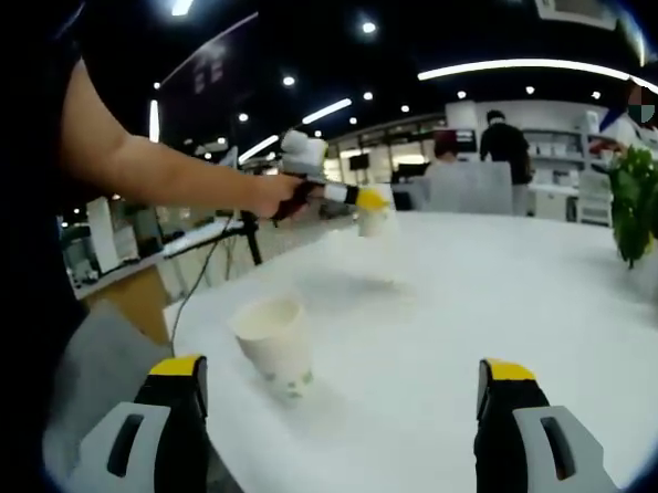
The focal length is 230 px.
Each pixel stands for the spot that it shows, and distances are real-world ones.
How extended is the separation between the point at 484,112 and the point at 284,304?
18.162ft

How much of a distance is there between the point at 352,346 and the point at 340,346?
18 millimetres

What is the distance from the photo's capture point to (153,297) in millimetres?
1507

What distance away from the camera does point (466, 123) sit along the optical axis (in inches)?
154.10

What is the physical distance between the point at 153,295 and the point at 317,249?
1633 millimetres

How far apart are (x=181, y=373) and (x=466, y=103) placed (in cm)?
571.2

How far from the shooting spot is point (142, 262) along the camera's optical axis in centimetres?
149.5

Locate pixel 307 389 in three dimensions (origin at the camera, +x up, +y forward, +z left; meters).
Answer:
(-0.162, 0.229, 0.026)

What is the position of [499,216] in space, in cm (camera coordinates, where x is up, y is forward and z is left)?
(15.4, 88.7, -79.9)

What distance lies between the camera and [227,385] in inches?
10.12

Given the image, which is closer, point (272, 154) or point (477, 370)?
point (477, 370)

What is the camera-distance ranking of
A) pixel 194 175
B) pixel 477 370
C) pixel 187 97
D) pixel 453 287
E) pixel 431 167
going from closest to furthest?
1. pixel 477 370
2. pixel 194 175
3. pixel 453 287
4. pixel 187 97
5. pixel 431 167

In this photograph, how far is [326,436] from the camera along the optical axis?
174 mm

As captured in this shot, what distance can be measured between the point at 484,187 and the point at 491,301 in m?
0.853

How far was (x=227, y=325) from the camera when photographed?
16.31 inches

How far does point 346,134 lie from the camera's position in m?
5.279

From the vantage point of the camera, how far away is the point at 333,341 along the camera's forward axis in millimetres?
327

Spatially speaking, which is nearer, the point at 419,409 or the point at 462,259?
the point at 419,409

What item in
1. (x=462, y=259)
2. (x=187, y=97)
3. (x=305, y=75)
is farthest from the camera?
(x=305, y=75)

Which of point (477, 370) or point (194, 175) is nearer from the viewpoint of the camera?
point (477, 370)

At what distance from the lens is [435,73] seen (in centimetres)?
257.6

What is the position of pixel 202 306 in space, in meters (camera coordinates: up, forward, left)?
(-0.148, 0.517, 0.321)

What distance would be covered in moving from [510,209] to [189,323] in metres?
1.277
